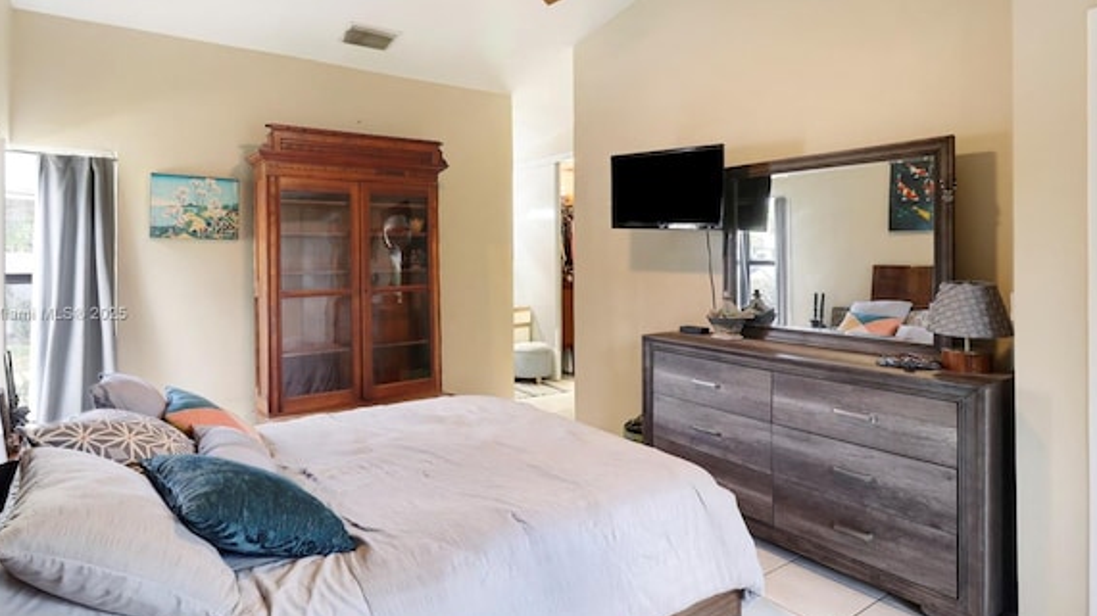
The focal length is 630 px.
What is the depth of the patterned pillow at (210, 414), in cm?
227.1
